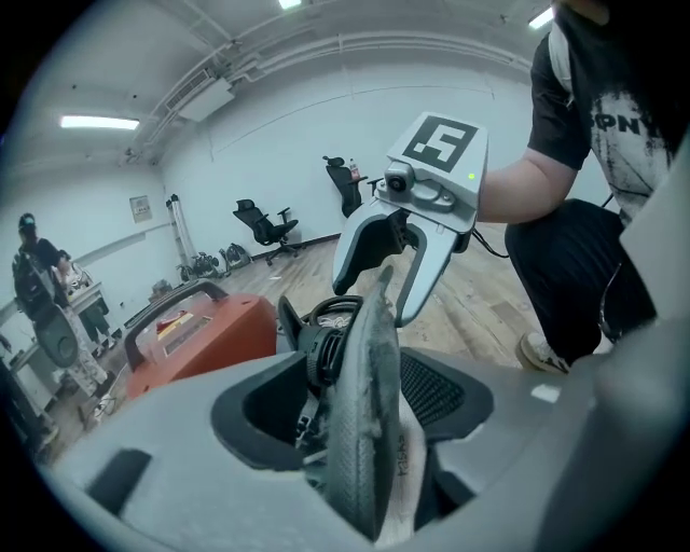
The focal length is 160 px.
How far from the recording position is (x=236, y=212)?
2.051 metres

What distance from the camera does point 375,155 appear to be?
2.027 metres

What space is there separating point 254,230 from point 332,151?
159.5cm

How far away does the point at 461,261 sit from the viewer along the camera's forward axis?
977 mm

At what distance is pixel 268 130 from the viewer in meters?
1.895

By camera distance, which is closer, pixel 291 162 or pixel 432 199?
pixel 432 199

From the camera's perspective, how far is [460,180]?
0.328ft

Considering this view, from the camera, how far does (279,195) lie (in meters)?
2.320

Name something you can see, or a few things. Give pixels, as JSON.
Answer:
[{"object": "plate", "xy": [361, 432]}]

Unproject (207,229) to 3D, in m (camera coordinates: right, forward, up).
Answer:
(-2.798, 2.571, 0.862)

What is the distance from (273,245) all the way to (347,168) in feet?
5.709

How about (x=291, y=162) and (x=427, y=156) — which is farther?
(x=291, y=162)

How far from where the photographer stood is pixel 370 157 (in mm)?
2045

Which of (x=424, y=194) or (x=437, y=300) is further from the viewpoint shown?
(x=437, y=300)

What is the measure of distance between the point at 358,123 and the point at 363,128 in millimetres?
114

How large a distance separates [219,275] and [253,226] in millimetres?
1313

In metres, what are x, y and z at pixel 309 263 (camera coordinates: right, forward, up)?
(-0.426, 1.743, 0.098)

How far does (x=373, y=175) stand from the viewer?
2149 mm
